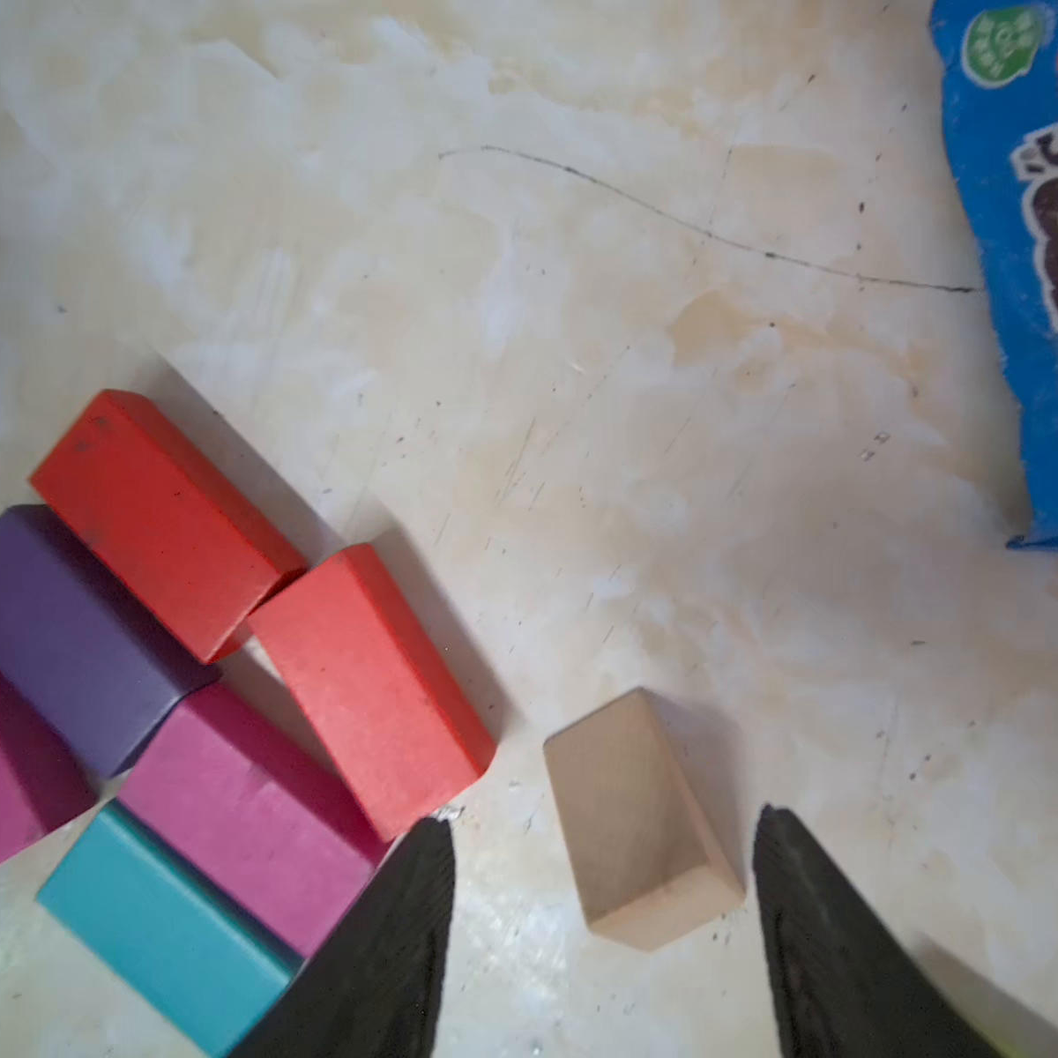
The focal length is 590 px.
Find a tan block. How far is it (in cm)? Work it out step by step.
Position in the image: (640, 825)
Opposite edges: (568, 856), (694, 797)
Size in the image = sqrt((694 - 568)^2 + (856 - 797)^2) = 139 px
Real size ≈ 3.1 cm
Depth = focal length * real size / size in the image = 590 * 3.1 / 139 = 13.2 cm
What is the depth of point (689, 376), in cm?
15.1
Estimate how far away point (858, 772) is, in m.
0.152
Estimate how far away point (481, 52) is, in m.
0.150
